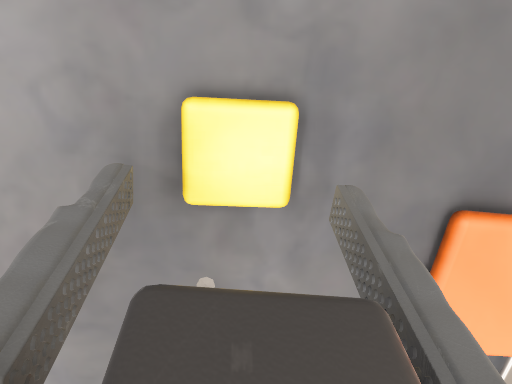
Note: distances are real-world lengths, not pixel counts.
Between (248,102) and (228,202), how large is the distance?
46mm

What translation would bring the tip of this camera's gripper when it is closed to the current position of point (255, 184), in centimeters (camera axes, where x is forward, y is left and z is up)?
(1.7, -0.8, 0.4)

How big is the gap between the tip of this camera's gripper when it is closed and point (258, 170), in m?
0.020

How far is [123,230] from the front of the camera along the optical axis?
0.670 ft

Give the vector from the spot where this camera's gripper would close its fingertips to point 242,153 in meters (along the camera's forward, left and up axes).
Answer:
(0.010, -0.003, 0.017)

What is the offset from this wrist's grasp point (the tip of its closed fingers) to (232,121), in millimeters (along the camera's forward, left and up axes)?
(4, 1, 30)

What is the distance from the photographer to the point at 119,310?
8.88 inches

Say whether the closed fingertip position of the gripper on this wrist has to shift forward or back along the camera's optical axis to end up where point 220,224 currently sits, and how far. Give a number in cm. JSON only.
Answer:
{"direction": "forward", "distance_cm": 3.7}

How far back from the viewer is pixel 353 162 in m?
0.194

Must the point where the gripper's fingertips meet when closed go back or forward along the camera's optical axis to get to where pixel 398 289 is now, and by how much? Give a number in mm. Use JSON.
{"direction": "back", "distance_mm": 60}

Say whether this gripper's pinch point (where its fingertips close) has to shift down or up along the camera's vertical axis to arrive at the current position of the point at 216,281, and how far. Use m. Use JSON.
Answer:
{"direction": "down", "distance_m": 0.047}

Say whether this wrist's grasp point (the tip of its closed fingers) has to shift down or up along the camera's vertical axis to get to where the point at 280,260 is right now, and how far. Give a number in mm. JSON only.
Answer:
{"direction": "down", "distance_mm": 35}

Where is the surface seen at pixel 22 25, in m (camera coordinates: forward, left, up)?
(0.162, 0.091, 0.065)

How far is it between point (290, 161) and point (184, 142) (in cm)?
4.7

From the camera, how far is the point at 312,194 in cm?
20.0

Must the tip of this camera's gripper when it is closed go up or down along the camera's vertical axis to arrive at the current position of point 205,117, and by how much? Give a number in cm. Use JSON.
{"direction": "up", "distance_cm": 3.1}

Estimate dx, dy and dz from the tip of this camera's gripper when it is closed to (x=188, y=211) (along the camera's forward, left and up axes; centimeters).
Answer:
(3.3, 2.4, -0.9)

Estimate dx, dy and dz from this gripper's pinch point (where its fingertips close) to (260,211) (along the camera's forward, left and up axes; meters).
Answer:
(0.035, -0.011, -0.009)

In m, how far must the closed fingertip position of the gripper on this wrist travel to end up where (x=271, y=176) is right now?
0.023

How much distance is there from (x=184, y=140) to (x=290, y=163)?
0.154 feet
